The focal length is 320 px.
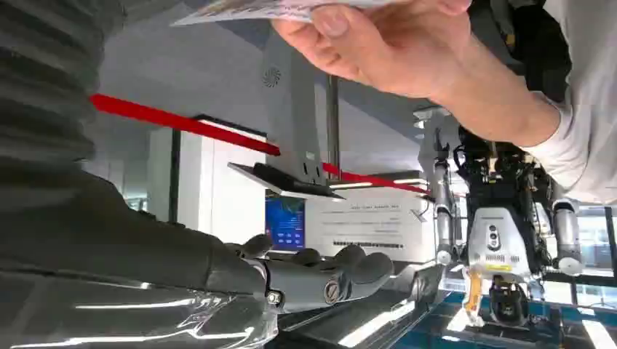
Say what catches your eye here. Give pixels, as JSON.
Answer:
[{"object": "card", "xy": [277, 9]}]

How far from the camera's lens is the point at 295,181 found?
1292mm

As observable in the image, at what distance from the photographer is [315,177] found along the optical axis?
1.395 metres

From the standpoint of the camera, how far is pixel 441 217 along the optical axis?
2088 millimetres

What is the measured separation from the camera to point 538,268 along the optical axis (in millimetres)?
1720

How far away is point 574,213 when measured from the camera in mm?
1666

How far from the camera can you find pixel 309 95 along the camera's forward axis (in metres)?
1.488

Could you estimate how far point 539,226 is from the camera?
1832mm

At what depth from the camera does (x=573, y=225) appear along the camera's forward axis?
5.431ft
